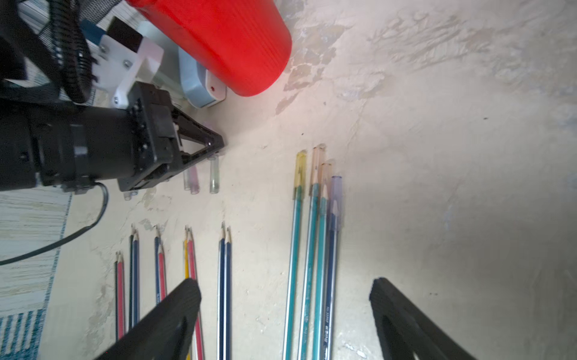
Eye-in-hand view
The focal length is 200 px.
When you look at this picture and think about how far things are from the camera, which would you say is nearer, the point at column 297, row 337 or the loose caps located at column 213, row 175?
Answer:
The nearer one is the point at column 297, row 337.
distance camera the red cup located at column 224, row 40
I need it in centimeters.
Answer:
Somewhere near 20.7 centimeters.
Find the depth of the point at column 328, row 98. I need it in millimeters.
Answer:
Maybe 224 millimeters.
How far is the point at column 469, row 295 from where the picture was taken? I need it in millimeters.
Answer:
I'd say 142 millimeters.
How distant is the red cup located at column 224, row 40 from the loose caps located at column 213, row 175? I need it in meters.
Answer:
About 0.147 meters apart.
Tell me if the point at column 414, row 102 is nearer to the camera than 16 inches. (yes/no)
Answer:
Yes.
